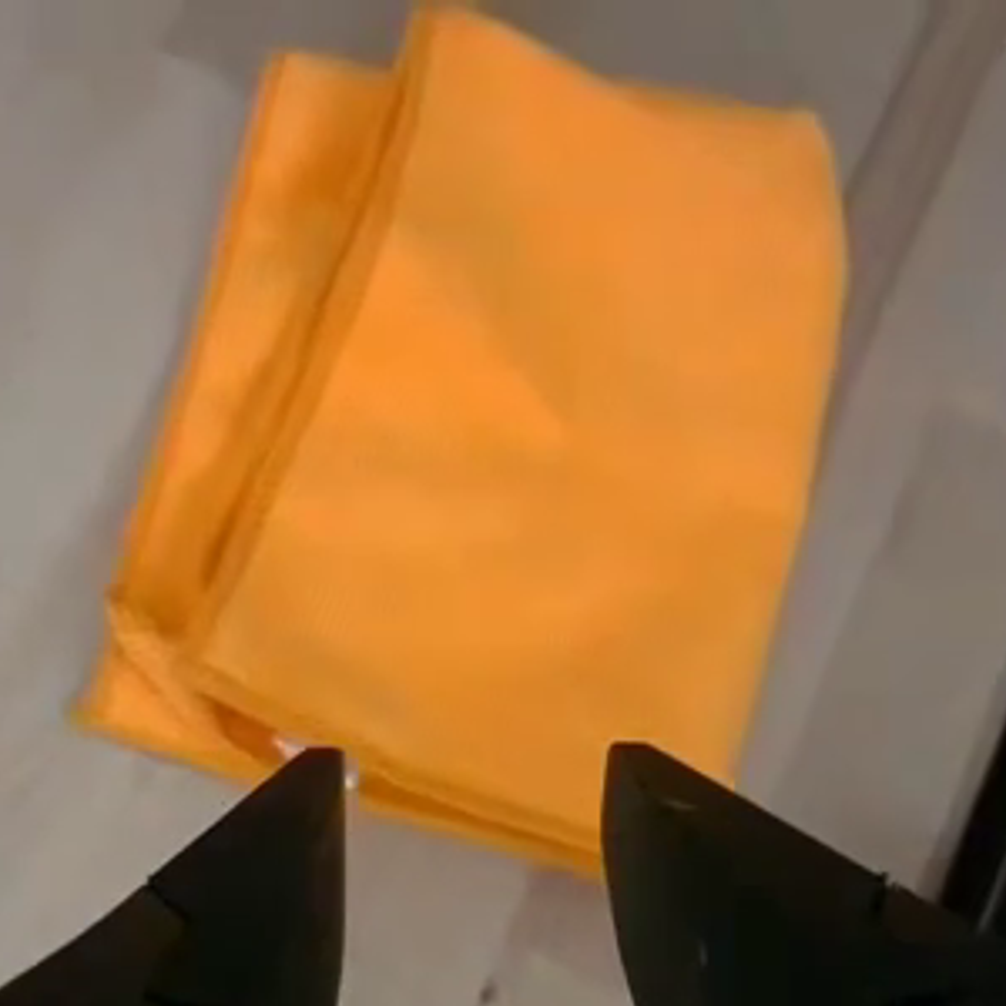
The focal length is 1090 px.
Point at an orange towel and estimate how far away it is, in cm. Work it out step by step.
Location: (467, 524)
Endpoints: (385, 806), (598, 82)
Size in pixels = sqrt((598 - 385)**2 + (806 - 82)**2) = 755 px
Real size ~ 19.0 cm
Depth = focal length * real size / size in pixels = 1090 * 19.0 / 755 = 27.4 cm
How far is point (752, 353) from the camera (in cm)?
28.3
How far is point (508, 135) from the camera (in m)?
0.273
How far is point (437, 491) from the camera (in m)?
0.276
